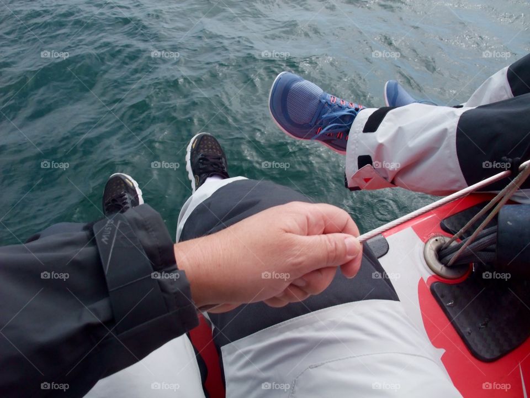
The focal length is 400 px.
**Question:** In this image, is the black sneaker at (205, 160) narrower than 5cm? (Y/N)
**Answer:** N

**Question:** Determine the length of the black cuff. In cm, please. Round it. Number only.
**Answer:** 13

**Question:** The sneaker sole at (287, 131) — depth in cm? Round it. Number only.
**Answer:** 95

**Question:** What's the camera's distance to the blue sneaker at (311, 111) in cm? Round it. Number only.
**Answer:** 91

